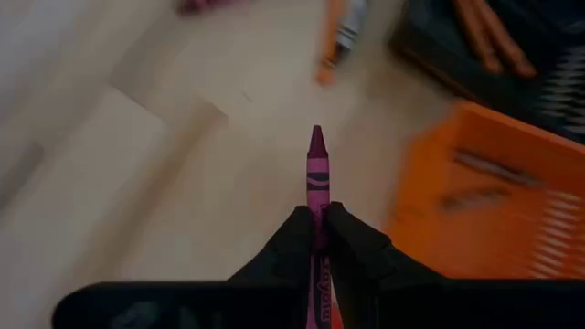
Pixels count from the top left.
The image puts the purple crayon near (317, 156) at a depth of 10 cm.
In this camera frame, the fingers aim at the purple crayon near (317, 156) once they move up.
